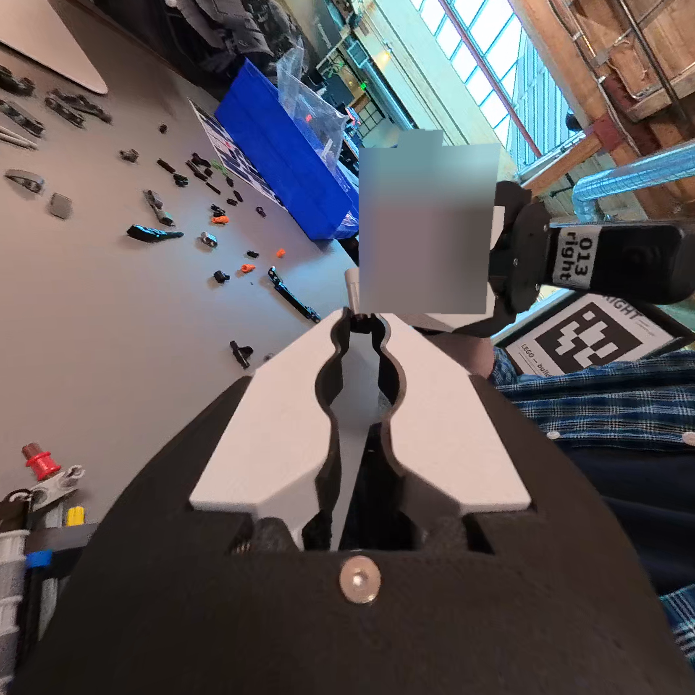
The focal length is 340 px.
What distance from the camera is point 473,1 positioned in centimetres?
465.5

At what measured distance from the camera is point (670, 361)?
322mm

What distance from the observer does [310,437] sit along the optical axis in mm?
77

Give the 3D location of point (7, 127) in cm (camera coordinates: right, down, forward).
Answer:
(-21.2, -13.8, 22.1)

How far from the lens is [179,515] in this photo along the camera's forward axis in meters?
0.063

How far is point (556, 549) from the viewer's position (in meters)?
0.055

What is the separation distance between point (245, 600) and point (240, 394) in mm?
50

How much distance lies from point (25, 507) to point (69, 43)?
1.450ft

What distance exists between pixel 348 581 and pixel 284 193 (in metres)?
0.639

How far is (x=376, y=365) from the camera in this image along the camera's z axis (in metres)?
0.517

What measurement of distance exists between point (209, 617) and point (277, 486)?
0.023 meters

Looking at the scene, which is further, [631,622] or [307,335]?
[307,335]

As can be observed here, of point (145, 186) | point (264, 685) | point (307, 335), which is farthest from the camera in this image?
point (145, 186)

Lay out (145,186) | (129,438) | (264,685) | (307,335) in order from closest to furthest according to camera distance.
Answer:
(264,685) < (307,335) < (129,438) < (145,186)

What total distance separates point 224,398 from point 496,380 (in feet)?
1.103

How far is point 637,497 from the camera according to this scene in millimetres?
223

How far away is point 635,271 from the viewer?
7.23 inches

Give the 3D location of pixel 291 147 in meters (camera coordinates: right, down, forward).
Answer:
(-0.091, -0.335, 0.568)

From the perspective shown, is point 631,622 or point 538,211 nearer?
point 631,622

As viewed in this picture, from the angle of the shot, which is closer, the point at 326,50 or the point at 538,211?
the point at 538,211

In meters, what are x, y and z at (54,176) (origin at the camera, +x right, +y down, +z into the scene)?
(-0.189, -0.112, 0.228)

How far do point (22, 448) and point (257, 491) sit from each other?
5.03 inches

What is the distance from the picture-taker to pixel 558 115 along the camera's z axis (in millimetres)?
4260
